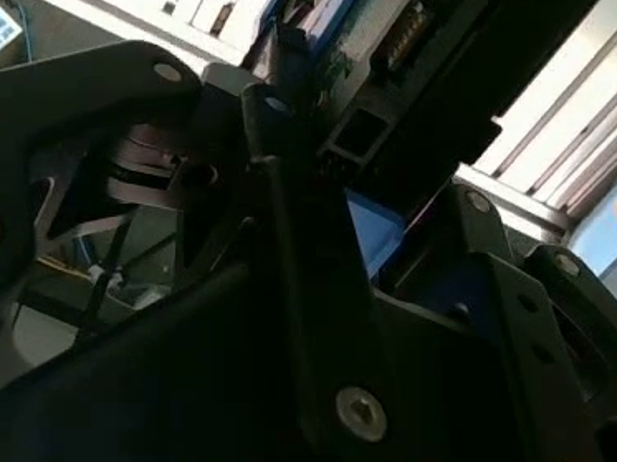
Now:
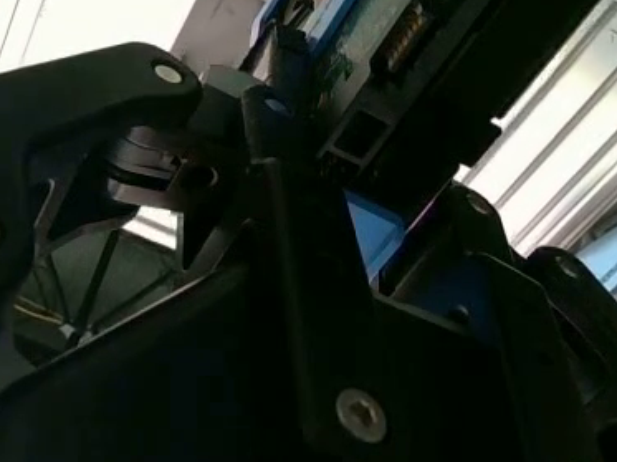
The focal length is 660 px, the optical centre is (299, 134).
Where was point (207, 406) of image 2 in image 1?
on the gripper
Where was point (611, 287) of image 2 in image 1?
out of view
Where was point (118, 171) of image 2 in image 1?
on the gripper
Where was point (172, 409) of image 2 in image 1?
on the gripper
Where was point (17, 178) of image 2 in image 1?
on the gripper
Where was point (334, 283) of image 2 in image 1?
on the gripper
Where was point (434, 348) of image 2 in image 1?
on the gripper
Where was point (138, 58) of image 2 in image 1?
on the gripper
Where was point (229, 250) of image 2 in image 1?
on the gripper
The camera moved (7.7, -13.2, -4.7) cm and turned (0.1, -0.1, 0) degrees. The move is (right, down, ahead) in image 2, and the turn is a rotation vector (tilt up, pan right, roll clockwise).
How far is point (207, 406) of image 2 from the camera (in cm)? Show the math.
Same point in image 1: it moves with the camera, so can't triangulate
Depth by eye: about 6.5 cm
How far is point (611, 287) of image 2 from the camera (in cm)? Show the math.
Same point in image 1: out of view, so can't triangulate
Depth by eye: about 56.6 cm
